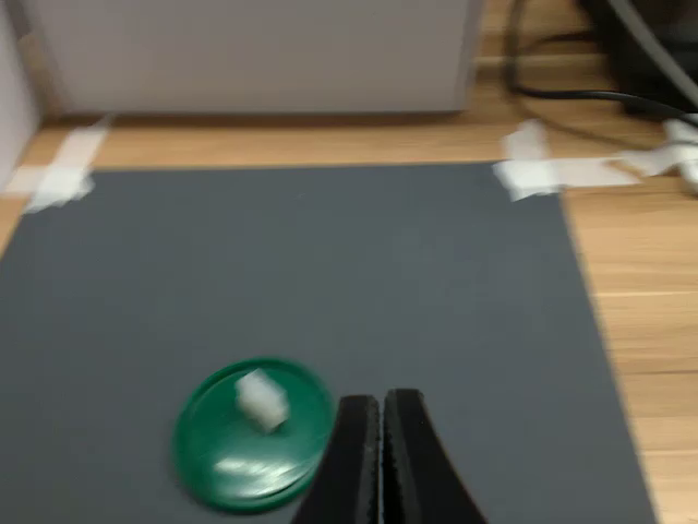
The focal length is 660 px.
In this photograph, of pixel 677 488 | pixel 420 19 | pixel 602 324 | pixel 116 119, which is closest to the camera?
pixel 677 488

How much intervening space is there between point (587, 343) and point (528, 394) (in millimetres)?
52

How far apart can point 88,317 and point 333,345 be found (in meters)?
0.157

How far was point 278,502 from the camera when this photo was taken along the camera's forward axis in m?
0.332

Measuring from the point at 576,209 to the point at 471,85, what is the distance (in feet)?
0.468

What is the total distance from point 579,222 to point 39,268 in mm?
369

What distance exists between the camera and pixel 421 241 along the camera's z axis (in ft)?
1.478

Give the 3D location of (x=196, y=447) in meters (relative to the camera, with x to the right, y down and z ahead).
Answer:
(-0.081, 0.098, 0.354)

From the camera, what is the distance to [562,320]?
40.0 cm

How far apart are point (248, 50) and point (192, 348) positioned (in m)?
0.252

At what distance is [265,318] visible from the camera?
0.413 m

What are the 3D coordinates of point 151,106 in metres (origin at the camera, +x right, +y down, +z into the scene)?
(-0.168, -0.132, 0.566)

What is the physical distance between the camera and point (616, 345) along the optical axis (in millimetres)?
388

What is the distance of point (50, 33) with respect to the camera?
52.2 cm

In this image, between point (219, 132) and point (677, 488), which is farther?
point (219, 132)

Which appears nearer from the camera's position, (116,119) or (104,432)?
(104,432)

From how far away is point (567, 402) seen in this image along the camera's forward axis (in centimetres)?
36.4

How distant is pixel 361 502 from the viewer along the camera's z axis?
128mm

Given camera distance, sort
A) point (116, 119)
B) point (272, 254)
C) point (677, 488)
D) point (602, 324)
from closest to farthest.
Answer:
point (677, 488) < point (602, 324) < point (272, 254) < point (116, 119)

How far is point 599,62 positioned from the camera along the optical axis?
0.591 m

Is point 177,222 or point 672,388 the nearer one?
point 672,388

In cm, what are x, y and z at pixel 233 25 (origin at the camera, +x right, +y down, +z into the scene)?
(-8.8, -18.1, 51.1)

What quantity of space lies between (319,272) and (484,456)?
0.522 feet
